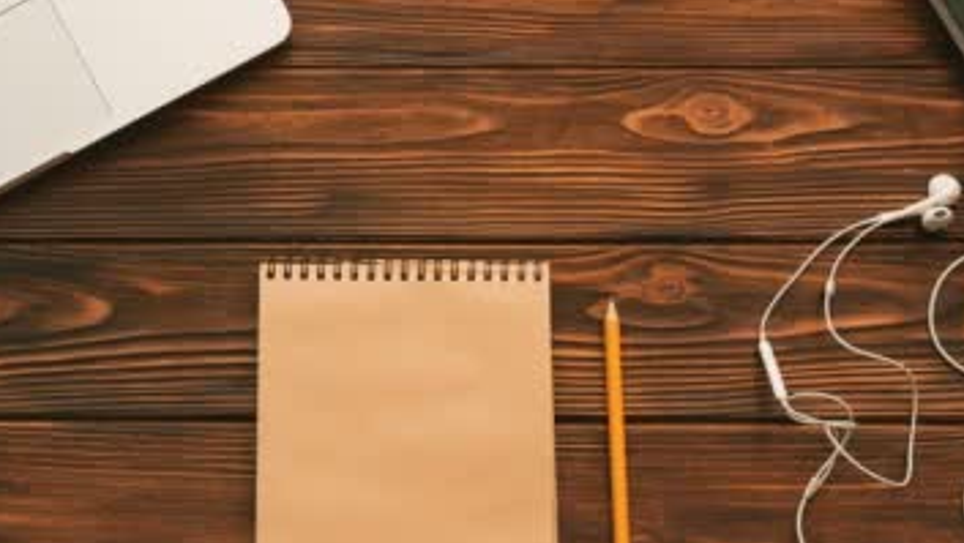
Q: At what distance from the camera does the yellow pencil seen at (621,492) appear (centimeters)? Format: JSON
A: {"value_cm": 109.7}
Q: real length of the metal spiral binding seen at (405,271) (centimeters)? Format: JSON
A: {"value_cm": 14.5}
